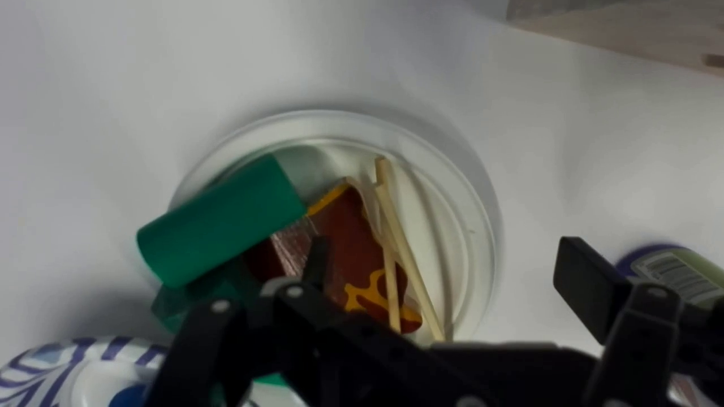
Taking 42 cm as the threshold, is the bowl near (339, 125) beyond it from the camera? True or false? False
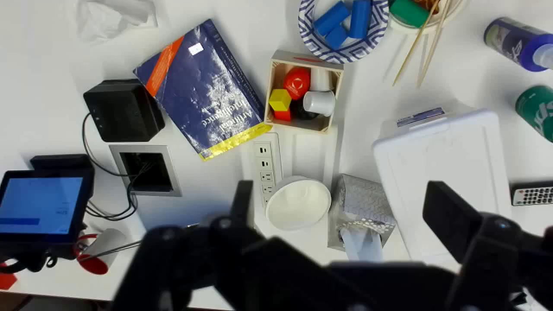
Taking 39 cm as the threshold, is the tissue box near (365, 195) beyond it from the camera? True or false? True
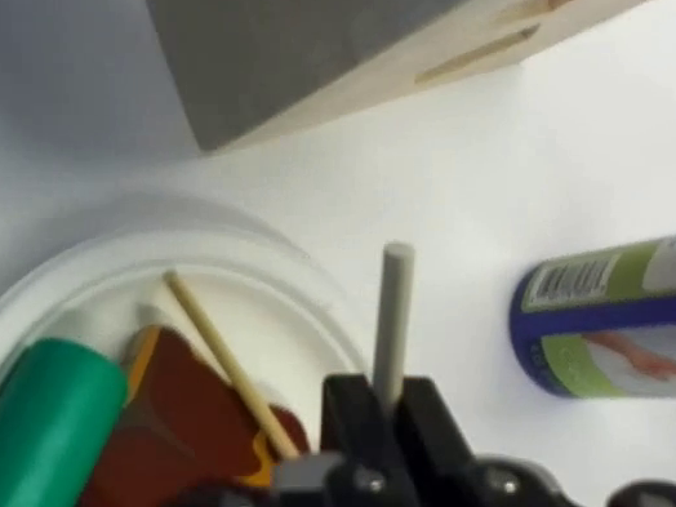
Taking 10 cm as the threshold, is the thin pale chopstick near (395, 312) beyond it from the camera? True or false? True
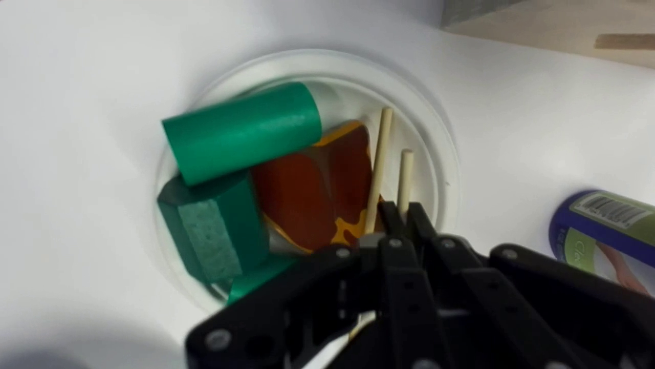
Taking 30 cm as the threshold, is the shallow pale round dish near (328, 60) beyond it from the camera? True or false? False
